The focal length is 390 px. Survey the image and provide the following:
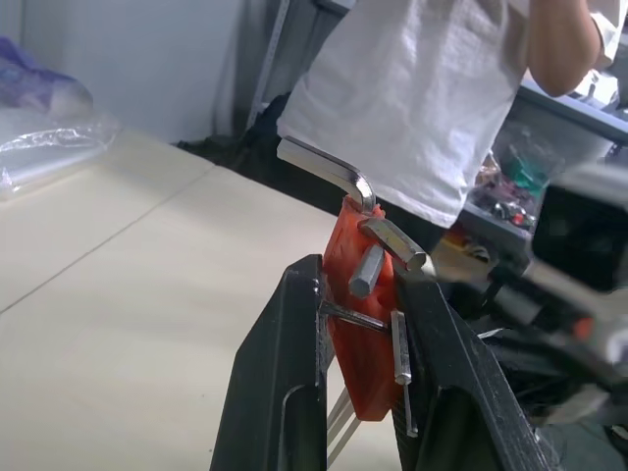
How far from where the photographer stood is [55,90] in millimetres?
454

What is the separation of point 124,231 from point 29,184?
9.8 centimetres

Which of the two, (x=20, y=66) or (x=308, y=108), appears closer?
(x=20, y=66)

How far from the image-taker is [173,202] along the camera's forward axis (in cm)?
44.7

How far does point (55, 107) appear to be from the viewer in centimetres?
44.2

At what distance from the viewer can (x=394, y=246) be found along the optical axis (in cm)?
8.8

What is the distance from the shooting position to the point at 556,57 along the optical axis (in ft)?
1.993

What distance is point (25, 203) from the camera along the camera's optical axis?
0.351 m

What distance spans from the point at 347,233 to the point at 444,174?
25.14 inches

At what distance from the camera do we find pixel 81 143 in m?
0.427

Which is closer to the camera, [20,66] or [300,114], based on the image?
[20,66]

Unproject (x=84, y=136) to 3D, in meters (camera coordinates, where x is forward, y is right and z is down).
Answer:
(0.431, -0.258, -0.115)

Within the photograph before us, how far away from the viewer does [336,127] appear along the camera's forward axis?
67.0cm

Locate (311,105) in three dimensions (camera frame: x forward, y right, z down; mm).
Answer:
(672, -4, -231)

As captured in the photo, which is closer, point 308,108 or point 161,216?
point 161,216

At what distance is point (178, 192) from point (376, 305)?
1.421 ft

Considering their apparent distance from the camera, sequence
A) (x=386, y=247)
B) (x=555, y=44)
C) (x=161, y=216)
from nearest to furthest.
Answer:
(x=386, y=247)
(x=161, y=216)
(x=555, y=44)

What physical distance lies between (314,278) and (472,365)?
0.111ft

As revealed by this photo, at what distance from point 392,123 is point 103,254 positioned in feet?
1.631

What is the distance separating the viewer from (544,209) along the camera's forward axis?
14.9 cm

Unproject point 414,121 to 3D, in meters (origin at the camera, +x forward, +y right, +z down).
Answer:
(0.651, 0.170, -0.198)

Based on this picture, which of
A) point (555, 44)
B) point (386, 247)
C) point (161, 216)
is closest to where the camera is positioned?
point (386, 247)

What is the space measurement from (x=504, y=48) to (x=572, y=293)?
0.625 metres
